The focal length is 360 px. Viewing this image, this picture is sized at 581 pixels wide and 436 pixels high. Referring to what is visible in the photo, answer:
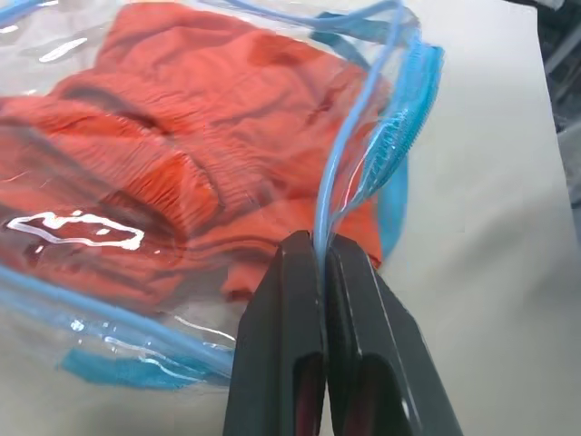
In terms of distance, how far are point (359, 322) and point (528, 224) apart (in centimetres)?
22.3

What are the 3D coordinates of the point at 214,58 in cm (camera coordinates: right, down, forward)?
(-4.1, -8.7, 19.3)

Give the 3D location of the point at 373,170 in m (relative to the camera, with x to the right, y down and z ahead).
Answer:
(0.023, -0.013, 0.099)

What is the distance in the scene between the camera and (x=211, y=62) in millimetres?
191

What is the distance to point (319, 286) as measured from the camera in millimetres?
69

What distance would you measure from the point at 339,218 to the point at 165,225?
0.220 feet

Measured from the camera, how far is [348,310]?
0.065 m

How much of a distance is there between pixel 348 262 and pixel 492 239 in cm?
18.1

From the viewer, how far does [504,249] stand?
215 mm

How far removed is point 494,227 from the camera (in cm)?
22.4

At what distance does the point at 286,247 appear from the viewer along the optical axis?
0.260ft

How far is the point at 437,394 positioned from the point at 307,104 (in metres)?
0.158

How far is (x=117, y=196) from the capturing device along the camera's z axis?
12.7 cm

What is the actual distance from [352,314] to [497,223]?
7.98 inches

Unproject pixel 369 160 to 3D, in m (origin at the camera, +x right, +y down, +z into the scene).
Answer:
(0.021, -0.016, 0.098)

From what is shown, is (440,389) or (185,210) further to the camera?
(185,210)

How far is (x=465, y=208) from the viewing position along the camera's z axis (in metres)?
0.228

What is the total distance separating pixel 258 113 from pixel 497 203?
0.171 metres

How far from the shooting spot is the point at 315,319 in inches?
2.44

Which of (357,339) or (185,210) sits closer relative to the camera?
(357,339)
